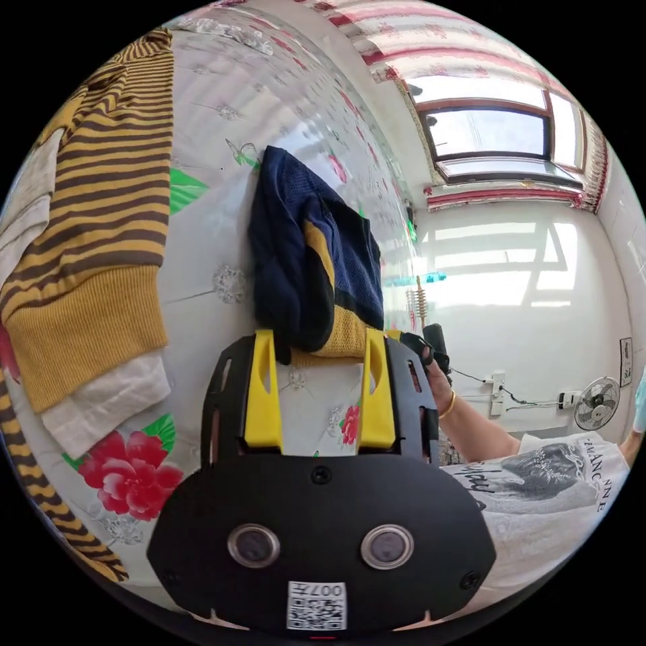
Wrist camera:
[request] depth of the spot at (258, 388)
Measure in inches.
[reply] 3 inches or so.
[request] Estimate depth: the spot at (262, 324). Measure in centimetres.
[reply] Somewhere near 15 centimetres.
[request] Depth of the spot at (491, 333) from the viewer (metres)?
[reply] That's 1.07 metres.
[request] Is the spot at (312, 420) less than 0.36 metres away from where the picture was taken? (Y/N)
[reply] Y
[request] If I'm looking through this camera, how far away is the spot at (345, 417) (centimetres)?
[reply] It's about 27 centimetres away.
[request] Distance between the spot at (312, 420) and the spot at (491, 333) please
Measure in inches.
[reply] roughly 60 inches
